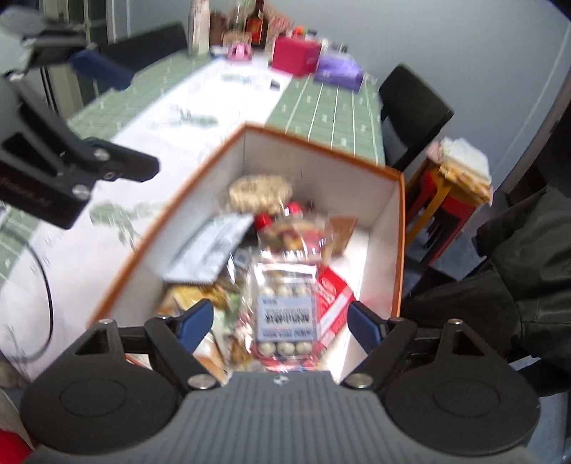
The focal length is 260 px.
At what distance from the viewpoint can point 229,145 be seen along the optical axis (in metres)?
0.292

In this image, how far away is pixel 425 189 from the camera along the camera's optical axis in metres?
0.940

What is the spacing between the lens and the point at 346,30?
78.0 cm

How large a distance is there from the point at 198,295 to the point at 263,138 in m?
0.205

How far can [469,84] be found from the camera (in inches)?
30.35

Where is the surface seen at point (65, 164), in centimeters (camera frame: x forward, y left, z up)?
(7.5, 8.2, 2.9)

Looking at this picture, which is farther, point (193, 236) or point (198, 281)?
point (193, 236)

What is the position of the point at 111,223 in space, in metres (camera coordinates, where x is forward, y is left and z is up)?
(0.326, 0.241, 0.024)

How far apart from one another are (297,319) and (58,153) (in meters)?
0.208

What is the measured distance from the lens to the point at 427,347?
0.079m

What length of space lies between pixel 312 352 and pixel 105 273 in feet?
0.855

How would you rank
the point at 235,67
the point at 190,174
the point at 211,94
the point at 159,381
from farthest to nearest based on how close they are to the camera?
1. the point at 235,67
2. the point at 211,94
3. the point at 190,174
4. the point at 159,381

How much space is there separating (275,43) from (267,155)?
0.596 m

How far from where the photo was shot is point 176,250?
0.853 ft

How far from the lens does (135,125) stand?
473 millimetres

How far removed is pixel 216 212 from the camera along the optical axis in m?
0.337

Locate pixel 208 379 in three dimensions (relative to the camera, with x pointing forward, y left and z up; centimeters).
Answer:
(5.6, 1.7, -3.3)

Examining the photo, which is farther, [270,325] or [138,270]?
[270,325]

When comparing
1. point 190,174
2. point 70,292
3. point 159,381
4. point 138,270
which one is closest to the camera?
point 159,381

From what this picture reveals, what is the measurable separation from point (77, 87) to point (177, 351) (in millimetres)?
2249

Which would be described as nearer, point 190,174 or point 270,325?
point 270,325

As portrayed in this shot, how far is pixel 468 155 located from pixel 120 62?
1314 millimetres

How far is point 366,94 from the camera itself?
730 millimetres
